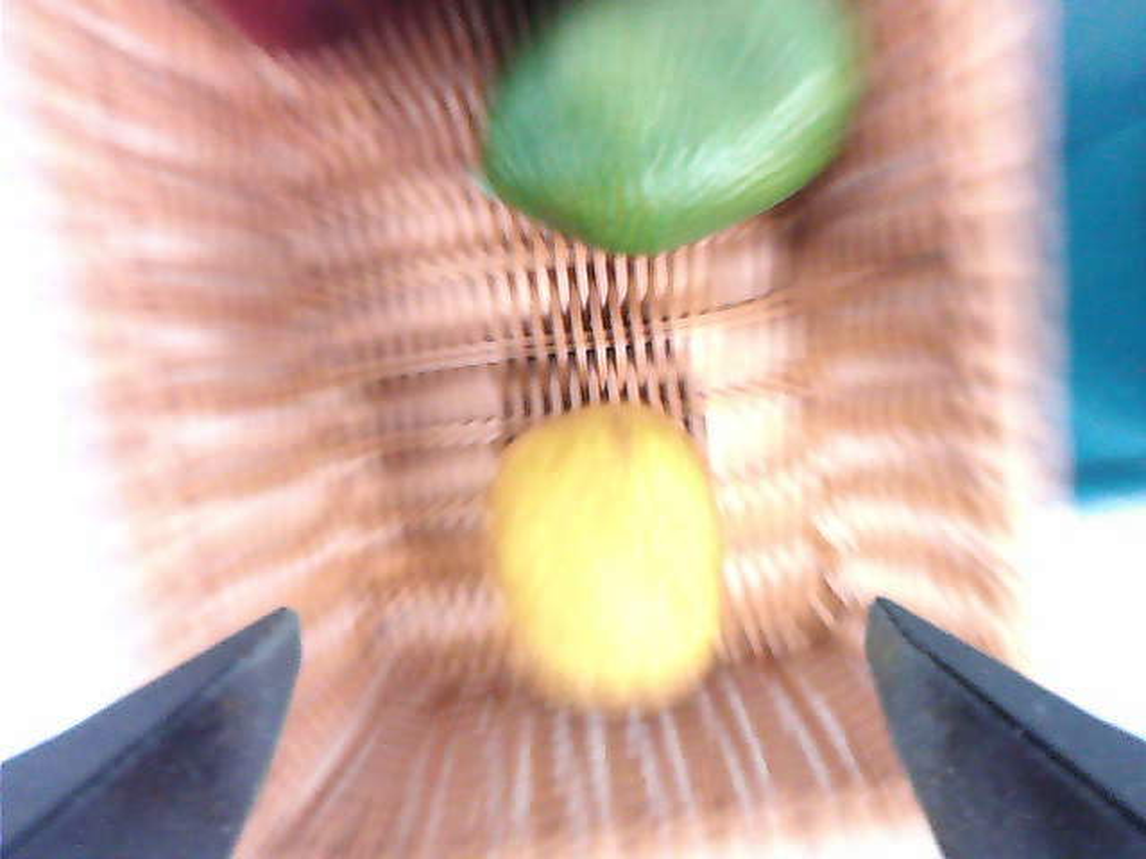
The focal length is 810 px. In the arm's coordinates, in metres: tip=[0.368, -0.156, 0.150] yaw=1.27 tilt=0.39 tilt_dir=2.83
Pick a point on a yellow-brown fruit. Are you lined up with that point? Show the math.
Yellow-brown fruit: at (609, 557)
Going straight down, the gripper lands at: (590, 567)
Error right in the picture: about 0.004 m
Error up in the picture: about 0.002 m
Picture right, in the arm's axes = (cos(yaw), sin(yaw)) = (cos(1.27), sin(1.27)) = (0.296, 0.955)
Picture up, in the arm's axes = (-sin(yaw), cos(yaw)) = (-0.955, 0.296)
Move = error right * picture right + error up * picture up = 0.004 * (0.296, 0.955) + 0.002 * (-0.955, 0.296) = (-0.001, 0.004) m
New position = tip + move = (0.368, -0.156) + (-0.001, 0.004) = (0.367, -0.152) m
Length of the move = sqrt((-0.001)^2 + 0.004^2) = 0.004 m
Lined up (within 0.02 m)? 0.004 < 0.02, so yes
